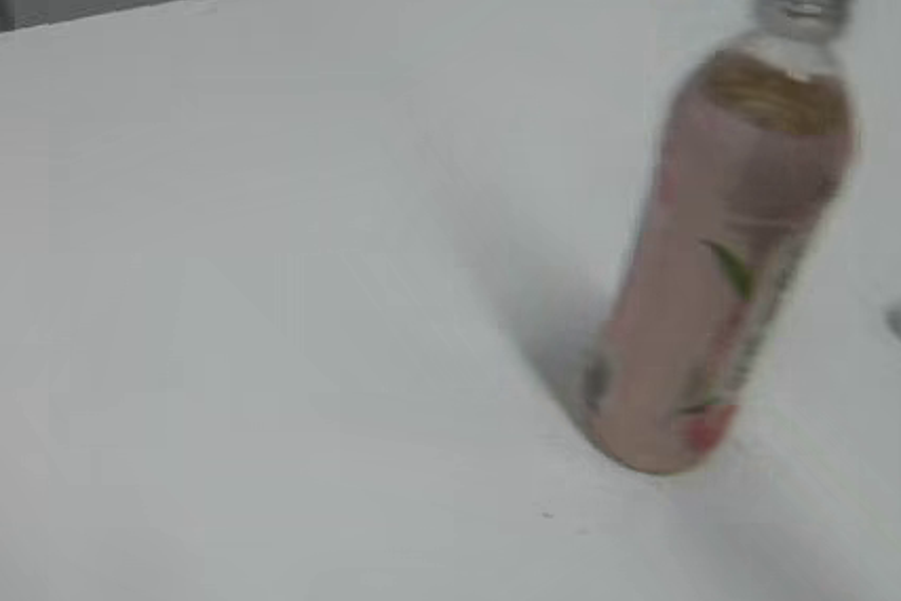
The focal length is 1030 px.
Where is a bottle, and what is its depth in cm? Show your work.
Location: (756, 150)
Edges: (650, 195), (804, 246)
Span in the image = sqrt((804 - 650)**2 + (246 - 195)**2) = 162 px
Real span ~ 5.2 cm
Depth = focal length * real span / span in the image = 1030 * 5.2 / 162 = 33.1 cm
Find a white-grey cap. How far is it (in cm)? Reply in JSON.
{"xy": [790, 15], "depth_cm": 31.1}
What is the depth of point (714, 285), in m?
0.360
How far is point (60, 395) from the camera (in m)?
0.460
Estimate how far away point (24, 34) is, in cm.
64.6
